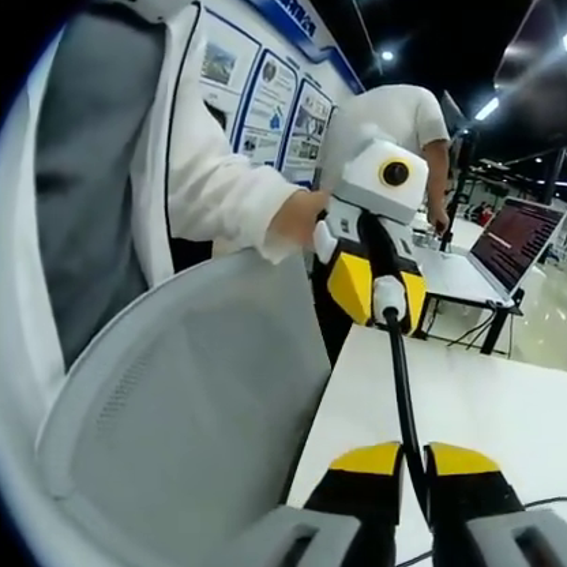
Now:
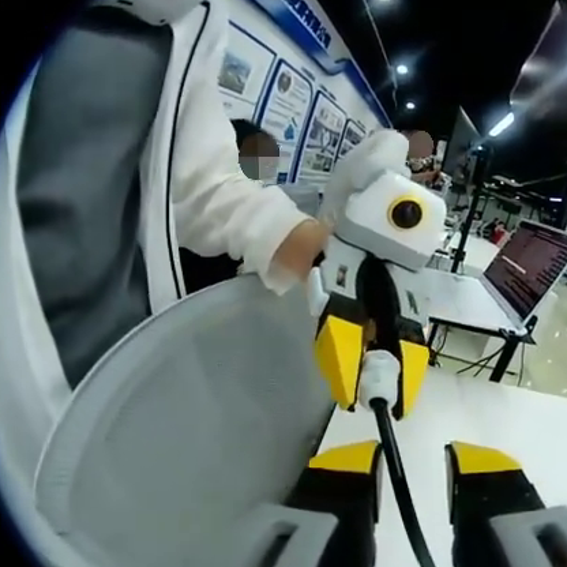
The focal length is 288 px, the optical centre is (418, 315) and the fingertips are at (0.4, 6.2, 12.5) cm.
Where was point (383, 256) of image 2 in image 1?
[377, 212]
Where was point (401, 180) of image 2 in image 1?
[389, 146]
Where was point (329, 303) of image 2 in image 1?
[338, 245]
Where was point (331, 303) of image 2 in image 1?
[340, 245]
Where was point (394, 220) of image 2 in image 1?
[385, 179]
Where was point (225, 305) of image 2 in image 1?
[223, 278]
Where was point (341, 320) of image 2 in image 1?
[351, 256]
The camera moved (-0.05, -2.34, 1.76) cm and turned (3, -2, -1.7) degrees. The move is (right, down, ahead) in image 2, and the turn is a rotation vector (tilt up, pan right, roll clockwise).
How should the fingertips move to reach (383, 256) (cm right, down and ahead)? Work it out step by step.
In image 1: (377, 212)
Lens distortion: too large to triangulate
Depth by eye ≈ 22.1 cm
Right of the camera = (x - centre x) * depth / focal length = (383 - 418) * 22.1 / 288 = -2.7 cm
Down from the camera = (y - centre y) * depth / focal length = (256 - 315) * 22.1 / 288 = -4.5 cm
From the fingertips = (right, down, depth) - fingertips = (-2.7, -4.5, 22.1) - (0.4, 6.2, 12.5) = (-3.1, -10.7, 9.6) cm
Between the fingers? no
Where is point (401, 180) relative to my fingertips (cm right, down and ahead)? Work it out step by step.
In image 1: (389, 146)
Lens distortion: too large to triangulate
Depth by eye ≈ 19.3 cm
Right of the camera ≈ -1.3 cm
Down from the camera ≈ -9.8 cm
From the fingertips = (right, down, depth) - fingertips = (-1.3, -9.8, 19.3) - (0.4, 6.2, 12.5) = (-1.7, -16.0, 6.8) cm
Between the fingers? no
